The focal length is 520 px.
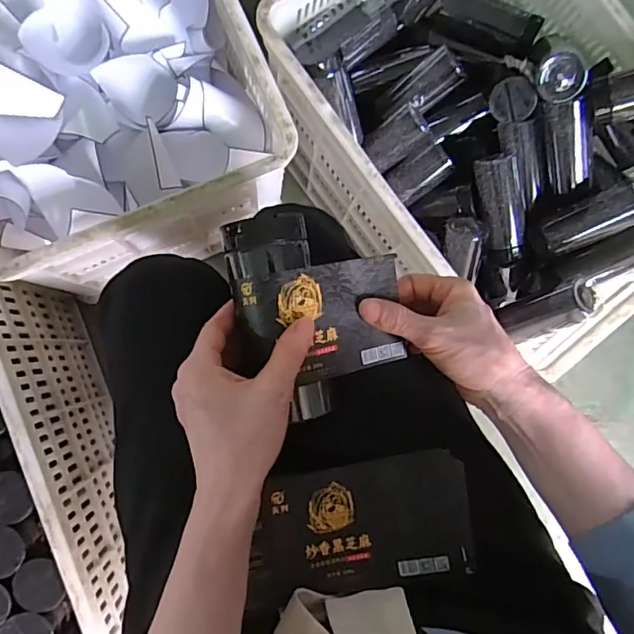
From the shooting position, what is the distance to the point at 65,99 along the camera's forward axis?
25.36 inches

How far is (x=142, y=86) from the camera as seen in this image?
0.69 m

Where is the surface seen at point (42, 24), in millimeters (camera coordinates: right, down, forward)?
(-341, -365, 655)

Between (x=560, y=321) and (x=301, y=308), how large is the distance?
50.2 centimetres

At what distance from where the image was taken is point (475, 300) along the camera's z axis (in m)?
0.39

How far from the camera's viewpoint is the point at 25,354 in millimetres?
696

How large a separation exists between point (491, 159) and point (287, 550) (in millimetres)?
606

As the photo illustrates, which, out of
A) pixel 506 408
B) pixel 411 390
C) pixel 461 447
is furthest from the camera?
pixel 411 390

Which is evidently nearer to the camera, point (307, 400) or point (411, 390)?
point (307, 400)

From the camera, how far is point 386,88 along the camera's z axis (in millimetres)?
852

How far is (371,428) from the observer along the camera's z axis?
23.12 inches

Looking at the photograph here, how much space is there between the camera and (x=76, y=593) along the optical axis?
1.986 ft

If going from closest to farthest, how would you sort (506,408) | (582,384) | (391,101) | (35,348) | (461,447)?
(506,408)
(461,447)
(35,348)
(391,101)
(582,384)

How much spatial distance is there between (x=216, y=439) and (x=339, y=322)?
0.13m

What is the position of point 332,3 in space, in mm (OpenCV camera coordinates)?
(23, -439, 729)

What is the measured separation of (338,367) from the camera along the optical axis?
1.304 feet

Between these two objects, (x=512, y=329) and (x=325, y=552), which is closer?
(x=325, y=552)

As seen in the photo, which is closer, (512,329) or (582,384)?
(512,329)

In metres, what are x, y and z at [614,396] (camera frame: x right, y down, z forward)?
(0.628, 0.168, 1.086)

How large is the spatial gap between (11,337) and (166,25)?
1.508 feet

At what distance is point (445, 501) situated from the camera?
1.328 feet

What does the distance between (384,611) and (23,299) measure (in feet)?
2.16

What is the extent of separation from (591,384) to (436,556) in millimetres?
867
